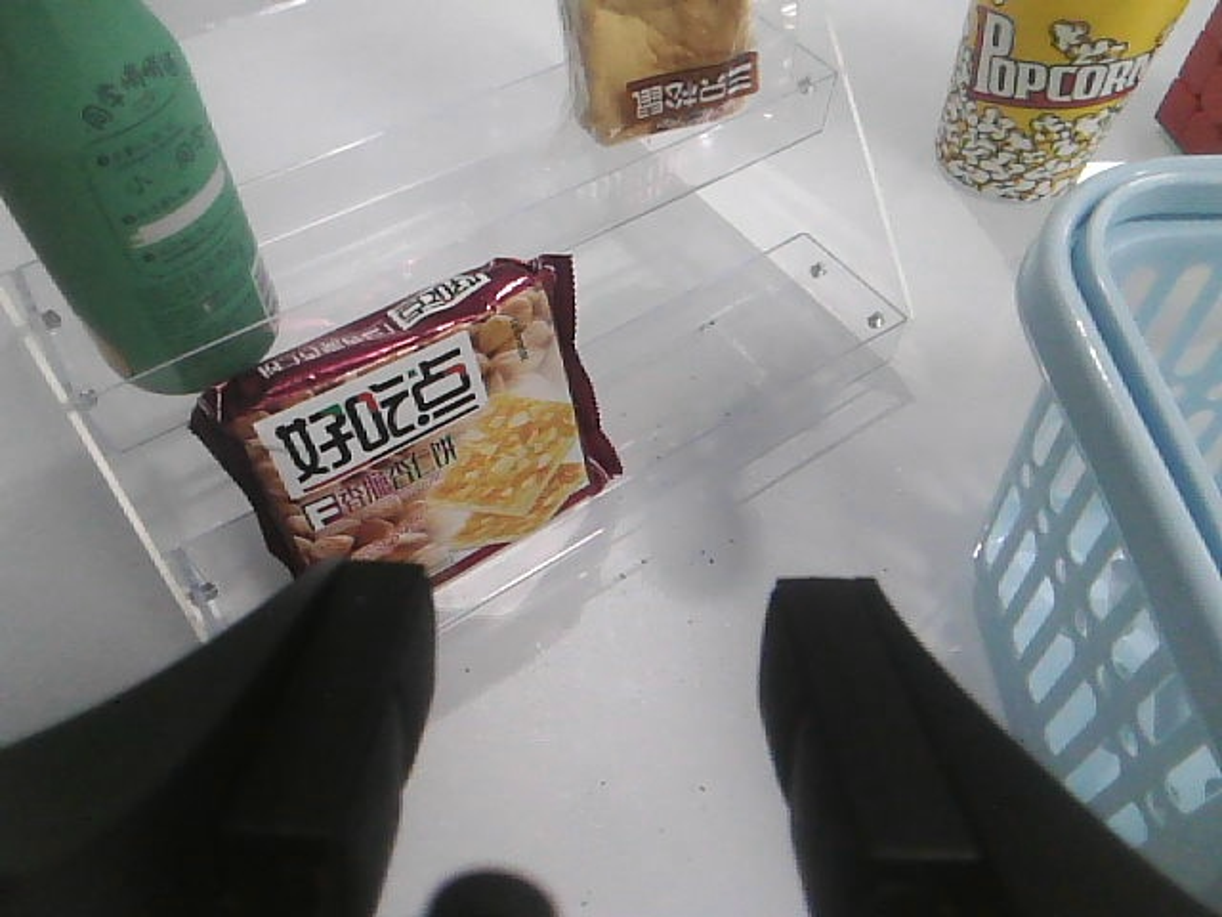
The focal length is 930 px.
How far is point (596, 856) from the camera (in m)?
0.349
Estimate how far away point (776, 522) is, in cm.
43.5
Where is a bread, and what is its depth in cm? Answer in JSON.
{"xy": [659, 67], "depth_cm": 39.6}
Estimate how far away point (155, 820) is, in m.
0.069
